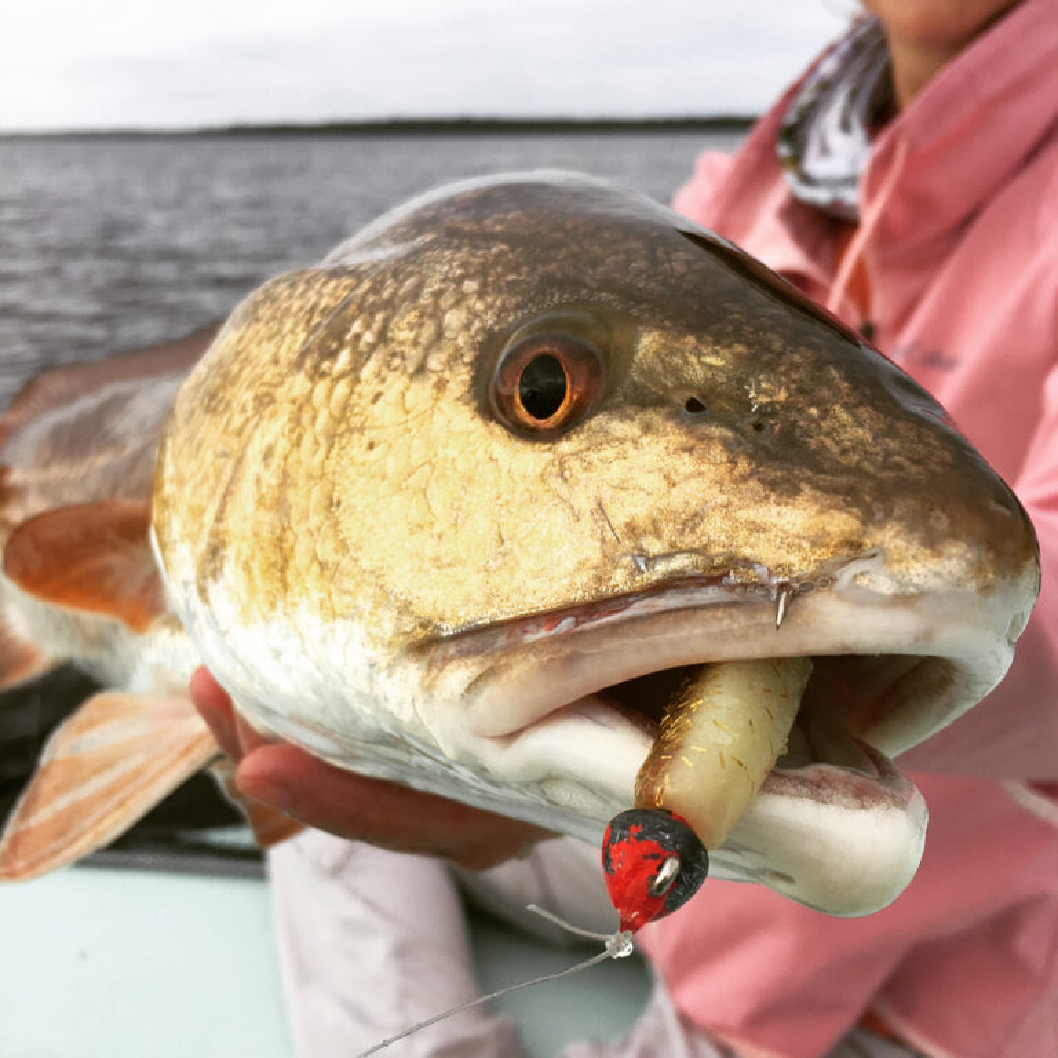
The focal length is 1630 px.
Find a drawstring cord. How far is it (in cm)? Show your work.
Location: (865, 234)
Opposite edges: (831, 312), (905, 139)
Apparent size = √((905 - 831)² + (312 - 139)²) = 188 px
Physical size ≈ 7.0 cm
Distance from the camera = focal length × physical size / apparent size = 1630 × 7.0 / 188 = 60.7 cm
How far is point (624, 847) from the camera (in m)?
0.258
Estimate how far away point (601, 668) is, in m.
0.276
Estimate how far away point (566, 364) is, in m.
0.300
